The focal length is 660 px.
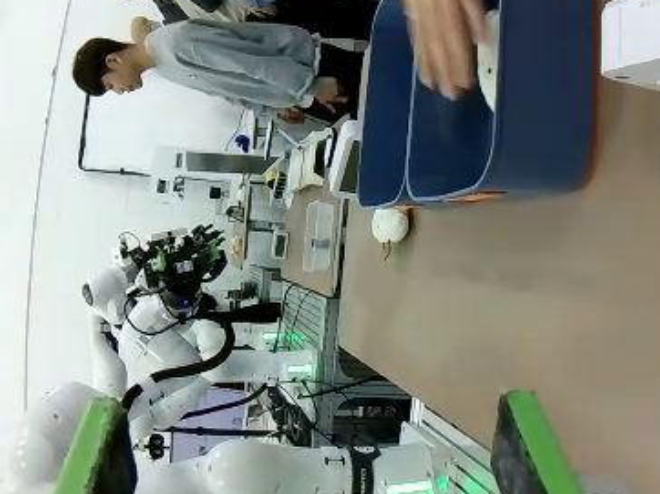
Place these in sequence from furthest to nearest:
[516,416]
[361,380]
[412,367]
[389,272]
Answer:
[361,380] → [389,272] → [412,367] → [516,416]

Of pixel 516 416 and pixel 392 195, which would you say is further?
pixel 392 195

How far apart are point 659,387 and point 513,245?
0.841ft

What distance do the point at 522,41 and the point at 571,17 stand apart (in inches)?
2.27

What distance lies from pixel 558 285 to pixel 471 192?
11.3 cm

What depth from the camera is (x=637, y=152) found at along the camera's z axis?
44.6cm

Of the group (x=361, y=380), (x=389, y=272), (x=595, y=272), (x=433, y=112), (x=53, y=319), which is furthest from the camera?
(x=53, y=319)

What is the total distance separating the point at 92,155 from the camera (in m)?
4.87

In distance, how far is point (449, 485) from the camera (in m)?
1.04

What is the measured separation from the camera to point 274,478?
3.295 feet

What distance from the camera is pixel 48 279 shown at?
15.770 feet

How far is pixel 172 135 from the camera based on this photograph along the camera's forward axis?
504.3 cm

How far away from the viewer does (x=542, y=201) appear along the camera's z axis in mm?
584

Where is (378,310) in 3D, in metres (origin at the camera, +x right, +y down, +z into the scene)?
(0.076, 0.102, 1.049)

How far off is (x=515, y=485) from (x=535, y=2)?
1.462 feet

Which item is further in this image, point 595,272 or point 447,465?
point 447,465

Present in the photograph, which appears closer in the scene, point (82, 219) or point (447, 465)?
point (447, 465)

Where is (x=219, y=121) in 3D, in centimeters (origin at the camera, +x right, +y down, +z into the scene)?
(-88.3, -99.4, 515.3)

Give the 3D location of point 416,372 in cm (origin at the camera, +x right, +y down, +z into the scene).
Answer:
(11.2, 16.5, 85.1)

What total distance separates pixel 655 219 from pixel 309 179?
7.613ft

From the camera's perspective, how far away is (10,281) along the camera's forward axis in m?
4.72

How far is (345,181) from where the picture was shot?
215.8 centimetres

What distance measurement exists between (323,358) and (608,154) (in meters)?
1.82
